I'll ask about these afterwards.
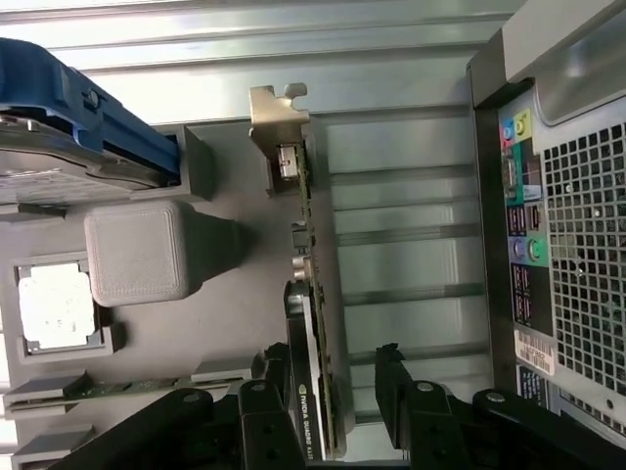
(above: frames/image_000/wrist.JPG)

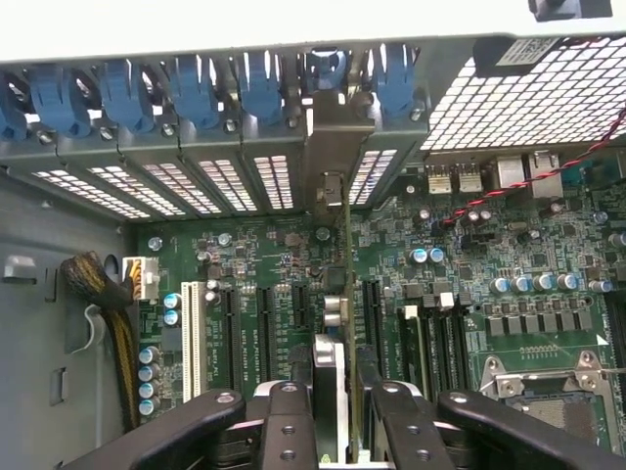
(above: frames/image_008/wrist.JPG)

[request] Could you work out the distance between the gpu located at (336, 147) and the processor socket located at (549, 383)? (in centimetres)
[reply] That's roughly 18.8 centimeters.
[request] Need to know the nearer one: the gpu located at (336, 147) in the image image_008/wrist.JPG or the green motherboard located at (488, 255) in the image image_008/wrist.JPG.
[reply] The gpu is nearer.
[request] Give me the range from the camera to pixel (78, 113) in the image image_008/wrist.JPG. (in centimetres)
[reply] I'd estimate 11.7 centimeters.
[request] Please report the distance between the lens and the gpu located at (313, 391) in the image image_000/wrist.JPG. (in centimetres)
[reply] Around 17.2 centimeters.
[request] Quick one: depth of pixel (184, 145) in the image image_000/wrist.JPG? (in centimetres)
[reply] Close to 20.3 centimeters.
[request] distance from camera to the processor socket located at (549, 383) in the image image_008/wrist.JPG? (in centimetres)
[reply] Depth: 21.7 centimeters.
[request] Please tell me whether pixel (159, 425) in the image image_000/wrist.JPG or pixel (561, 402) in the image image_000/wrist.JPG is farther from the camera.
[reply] Pixel (561, 402) in the image image_000/wrist.JPG is the farther one.
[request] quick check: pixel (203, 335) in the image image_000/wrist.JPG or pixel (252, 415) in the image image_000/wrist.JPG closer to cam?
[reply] I'd say pixel (252, 415) in the image image_000/wrist.JPG.
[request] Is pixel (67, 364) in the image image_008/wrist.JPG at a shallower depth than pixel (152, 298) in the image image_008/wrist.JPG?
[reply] Yes
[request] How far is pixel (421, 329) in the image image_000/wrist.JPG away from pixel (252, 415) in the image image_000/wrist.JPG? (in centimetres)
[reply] approx 18.9 centimeters
